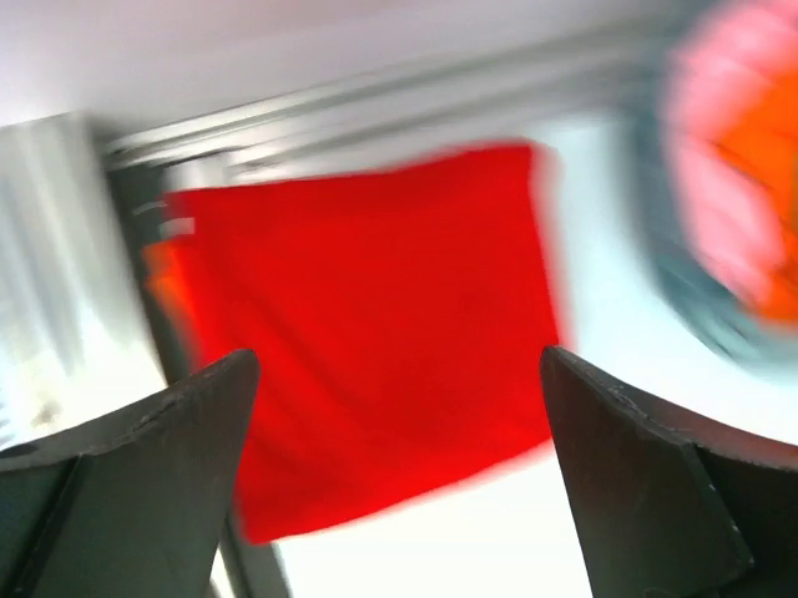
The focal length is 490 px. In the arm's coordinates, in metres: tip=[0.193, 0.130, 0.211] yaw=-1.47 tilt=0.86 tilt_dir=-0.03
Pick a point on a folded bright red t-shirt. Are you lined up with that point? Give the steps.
Folded bright red t-shirt: at (373, 335)
Going straight down, the gripper lands at: (362, 321)
Error right in the image ≈ 0.007 m
Error up in the image ≈ -0.010 m
Image right, in the arm's axes = (cos(yaw), sin(yaw)) = (cos(-1.47), sin(-1.47)) = (0.101, -0.995)
Image up, in the arm's axes = (-sin(yaw), cos(yaw)) = (0.995, 0.101)
Move = error right × image right + error up × image up = 0.007 × (0.101, -0.995) + (-0.010) × (0.995, 0.101) = (-0.009, -0.008) m
Goal = tip + move = (0.193, 0.130) + (-0.009, -0.008) = (0.184, 0.122) m
Length of the move = √((-0.009)² + (-0.008)²) = 0.012 m
Lined up (within 0.02 m)? 0.012 < 0.02, so yes
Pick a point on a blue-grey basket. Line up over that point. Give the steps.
Blue-grey basket: at (692, 312)
Going straight down, the gripper lands at: (362, 321)
Error right in the image ≈ 0.224 m
Error up in the image ≈ 0.005 m
Image right, in the arm's axes = (cos(yaw), sin(yaw)) = (cos(-1.47), sin(-1.47)) = (0.101, -0.995)
Image up, in the arm's axes = (-sin(yaw), cos(yaw)) = (0.995, 0.101)
Move = error right × image right + error up × image up = 0.224 × (0.101, -0.995) + 0.005 × (0.995, 0.101) = (0.028, -0.222) m
Goal = tip + move = (0.193, 0.130) + (0.028, -0.222) = (0.221, -0.092) m
Length of the move = √(0.028² + (-0.222)²) = 0.224 m
Lined up before moving (within 0.02 m)? 0.224 ≥ 0.02, so no
